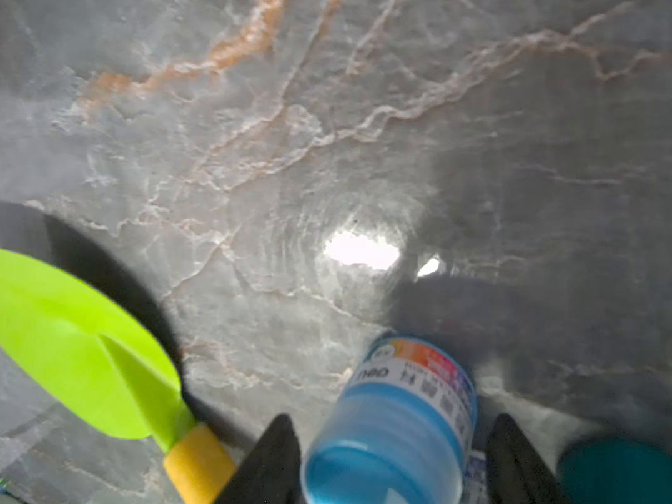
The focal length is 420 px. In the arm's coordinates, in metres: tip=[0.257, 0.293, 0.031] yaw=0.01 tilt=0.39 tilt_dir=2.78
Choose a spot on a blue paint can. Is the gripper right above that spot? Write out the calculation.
Blue paint can: pixel (390, 474)
Spot straight below the gripper: (390, 443)
Offset right in the image ≈ 0.004 m
Offset up in the image ≈ 0.004 m
Image right, in the arm's axes = (cos(yaw), sin(yaw)) = (cos(0.01), sin(0.01)) = (1.000, 0.010)
Image up, in the arm's axes = (-sin(yaw), cos(yaw)) = (-0.010, 1.000)
Move = offset right × image right + offset up × image up = 0.004 × (1.000, 0.010) + 0.004 × (-0.010, 1.000) = (0.004, 0.004) m
Target = tip + move = (0.257, 0.293) + (0.004, 0.004) = (0.261, 0.297) m
Length of the move = √(0.004² + 0.004²) = 0.006 m
Lined up (within 0.02 m)? 0.006 < 0.02, so yes
